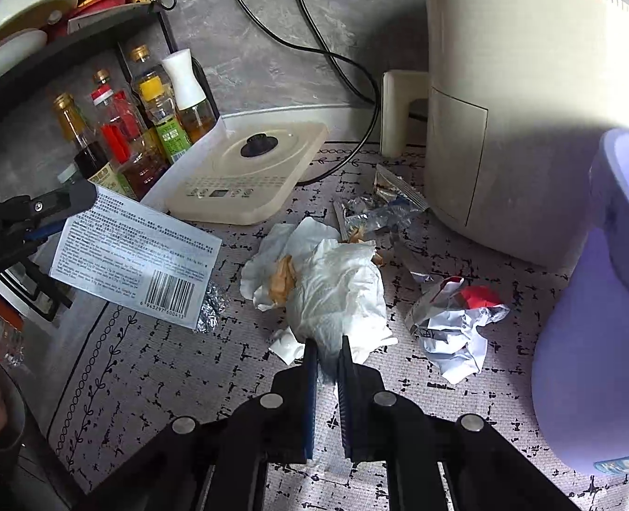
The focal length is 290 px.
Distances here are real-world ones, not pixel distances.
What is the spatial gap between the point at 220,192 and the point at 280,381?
292 millimetres

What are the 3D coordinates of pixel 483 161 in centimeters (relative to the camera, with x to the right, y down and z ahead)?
(12.4, -7.1, 17.8)

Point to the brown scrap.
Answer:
(284, 275)

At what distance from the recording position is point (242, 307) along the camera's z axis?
0.816 feet

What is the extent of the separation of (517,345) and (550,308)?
0.055 meters

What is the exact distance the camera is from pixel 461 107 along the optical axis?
0.165 meters

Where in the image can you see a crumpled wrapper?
(454, 324)

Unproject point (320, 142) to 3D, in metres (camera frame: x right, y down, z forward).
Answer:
(0.007, -0.160, 0.384)

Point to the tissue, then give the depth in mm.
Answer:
(337, 296), 123 mm

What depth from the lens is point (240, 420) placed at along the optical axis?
65 mm

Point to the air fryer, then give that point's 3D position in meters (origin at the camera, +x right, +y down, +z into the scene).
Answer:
(532, 115), at (0.139, -0.094, 0.128)

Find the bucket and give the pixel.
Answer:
(625, 305)

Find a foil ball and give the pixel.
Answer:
(212, 302)

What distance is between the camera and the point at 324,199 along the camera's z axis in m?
0.326

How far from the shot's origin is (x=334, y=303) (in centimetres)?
12.1

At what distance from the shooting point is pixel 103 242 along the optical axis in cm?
13.7

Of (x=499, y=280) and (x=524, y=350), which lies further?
(x=499, y=280)

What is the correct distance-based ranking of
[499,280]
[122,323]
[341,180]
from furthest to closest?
[341,180] > [122,323] > [499,280]

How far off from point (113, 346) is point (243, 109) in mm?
426

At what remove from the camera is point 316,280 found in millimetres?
130

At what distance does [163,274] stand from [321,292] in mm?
104

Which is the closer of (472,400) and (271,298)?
(472,400)

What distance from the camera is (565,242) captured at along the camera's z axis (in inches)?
6.82
